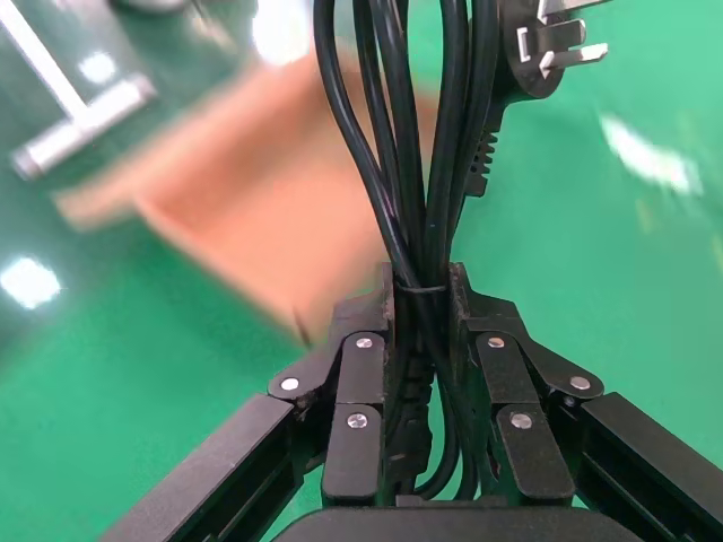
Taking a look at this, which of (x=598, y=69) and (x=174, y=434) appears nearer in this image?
(x=174, y=434)

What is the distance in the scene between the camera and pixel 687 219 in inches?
15.50

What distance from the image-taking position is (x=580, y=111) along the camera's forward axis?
46.3 centimetres

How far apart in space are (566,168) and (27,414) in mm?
486

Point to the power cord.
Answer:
[414, 124]

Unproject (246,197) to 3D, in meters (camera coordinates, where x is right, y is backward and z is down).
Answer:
(-0.108, -0.473, -0.070)

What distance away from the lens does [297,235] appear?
451mm

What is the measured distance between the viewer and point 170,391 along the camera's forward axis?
38.2 cm

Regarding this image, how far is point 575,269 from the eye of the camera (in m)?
0.385

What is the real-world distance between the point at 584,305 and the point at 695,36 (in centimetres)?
34.8

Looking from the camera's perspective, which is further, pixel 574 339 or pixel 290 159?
pixel 290 159

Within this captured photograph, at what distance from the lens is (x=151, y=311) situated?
0.420m

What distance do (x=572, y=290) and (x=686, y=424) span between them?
12.0 centimetres

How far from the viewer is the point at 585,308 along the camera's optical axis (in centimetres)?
36.9

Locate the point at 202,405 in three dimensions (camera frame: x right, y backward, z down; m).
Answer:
(-0.118, -0.373, 0.101)

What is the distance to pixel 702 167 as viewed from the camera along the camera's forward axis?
41.5cm

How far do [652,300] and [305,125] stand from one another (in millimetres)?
350
